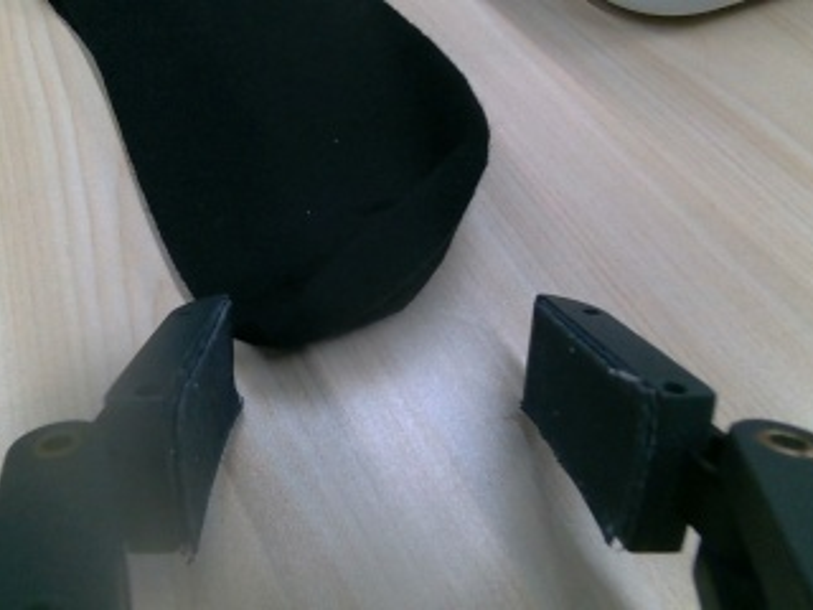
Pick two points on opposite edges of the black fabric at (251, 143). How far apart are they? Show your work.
Actual size: about 8.9 cm
Edge pixels: (146, 192), (442, 56)
Apparent size = sqrt((442 - 146)^2 + (192 - 56)^2) = 326 px
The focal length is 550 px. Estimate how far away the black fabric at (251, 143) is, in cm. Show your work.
Depth = focal length * actual size / apparent size = 550 * 8.9 / 326 = 15.0 cm
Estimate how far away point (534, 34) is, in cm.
16.6
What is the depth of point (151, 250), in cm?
12.8
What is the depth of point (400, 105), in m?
0.15
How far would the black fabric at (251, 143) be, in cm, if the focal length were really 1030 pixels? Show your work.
Depth = focal length * actual size / apparent size = 1030 * 8.9 / 326 = 28.1 cm
